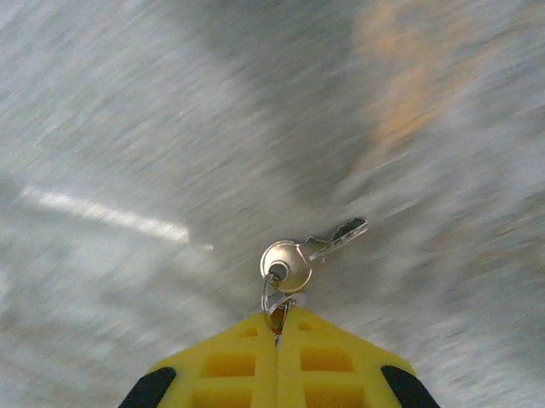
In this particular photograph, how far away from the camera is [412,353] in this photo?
10.9 centimetres

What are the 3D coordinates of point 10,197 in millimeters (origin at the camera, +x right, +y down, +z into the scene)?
(-68, -2, 85)

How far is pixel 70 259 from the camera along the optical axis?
9.3 centimetres

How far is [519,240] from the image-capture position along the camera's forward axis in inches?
3.51

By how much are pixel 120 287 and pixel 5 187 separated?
0.039 m

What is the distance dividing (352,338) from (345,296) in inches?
0.94

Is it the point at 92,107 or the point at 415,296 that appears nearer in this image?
the point at 92,107

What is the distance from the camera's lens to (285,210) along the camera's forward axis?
0.086 m

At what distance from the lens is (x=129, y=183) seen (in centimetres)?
8.3

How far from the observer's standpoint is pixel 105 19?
0.219 feet

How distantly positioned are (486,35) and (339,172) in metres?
0.041

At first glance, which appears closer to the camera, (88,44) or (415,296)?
(88,44)

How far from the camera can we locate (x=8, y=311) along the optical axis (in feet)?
0.334

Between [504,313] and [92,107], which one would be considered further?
[504,313]

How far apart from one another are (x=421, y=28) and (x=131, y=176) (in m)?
0.073

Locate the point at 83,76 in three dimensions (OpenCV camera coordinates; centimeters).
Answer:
(-4.1, -2.8, 7.2)

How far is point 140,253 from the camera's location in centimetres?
9.2
